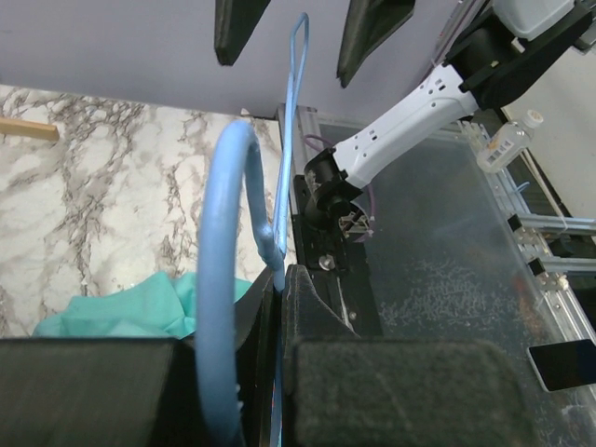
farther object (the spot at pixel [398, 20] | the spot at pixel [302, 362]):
the spot at pixel [398, 20]
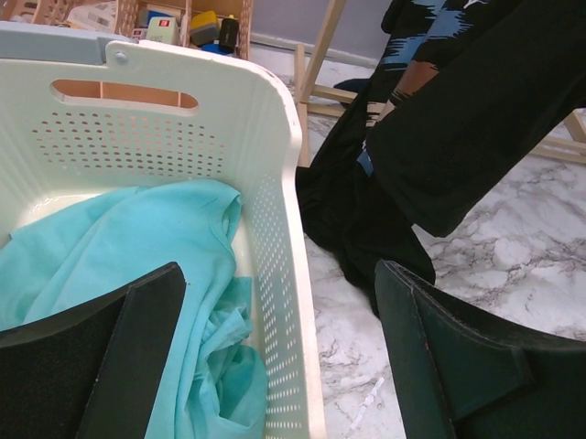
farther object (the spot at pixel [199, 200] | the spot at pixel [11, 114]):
the spot at pixel [199, 200]
